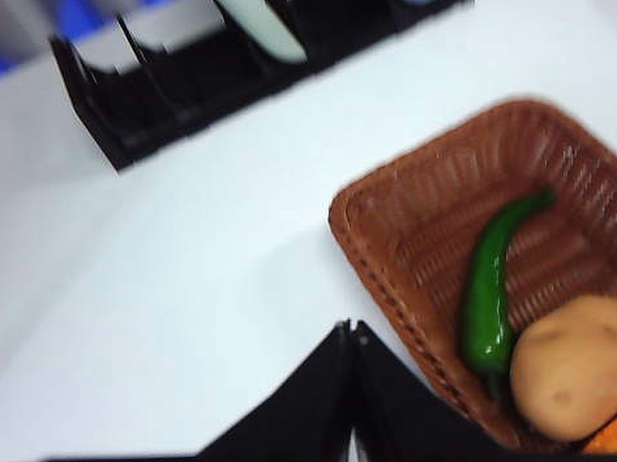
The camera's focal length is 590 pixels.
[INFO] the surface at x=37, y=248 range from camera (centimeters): 53.7
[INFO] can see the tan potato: yes
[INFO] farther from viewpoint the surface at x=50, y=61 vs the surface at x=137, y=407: surface at x=50, y=61
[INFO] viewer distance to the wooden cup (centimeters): can't see any wooden cup
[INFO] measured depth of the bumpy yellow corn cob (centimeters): bumpy yellow corn cob not found
